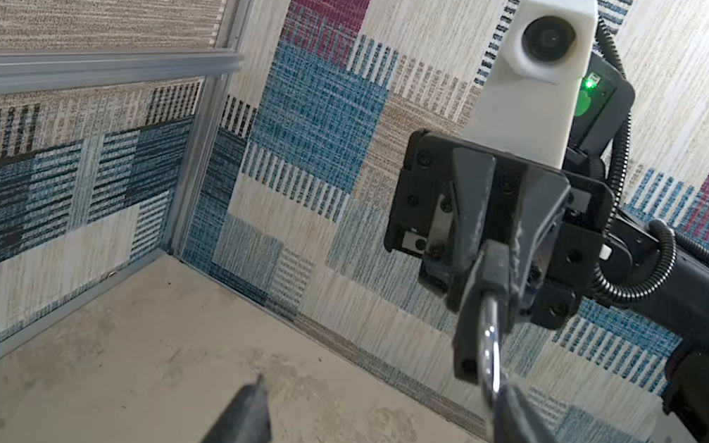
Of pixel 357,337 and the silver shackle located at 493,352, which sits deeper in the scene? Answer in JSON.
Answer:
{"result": "pixel 357,337"}
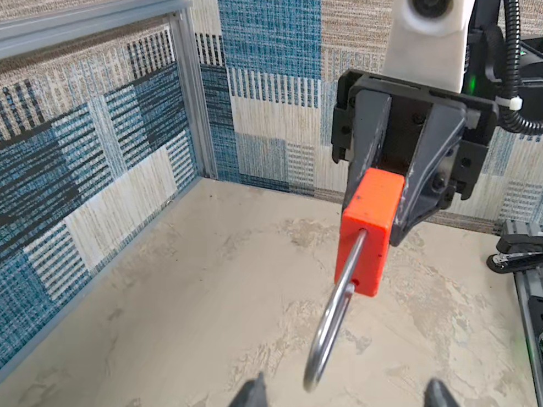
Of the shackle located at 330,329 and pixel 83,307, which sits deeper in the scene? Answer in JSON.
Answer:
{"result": "pixel 83,307"}
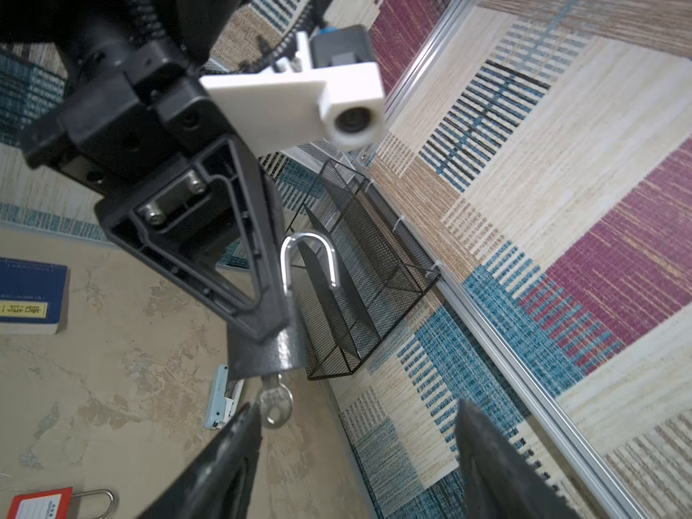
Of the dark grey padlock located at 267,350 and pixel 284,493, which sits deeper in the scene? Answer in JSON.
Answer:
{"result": "pixel 284,493"}
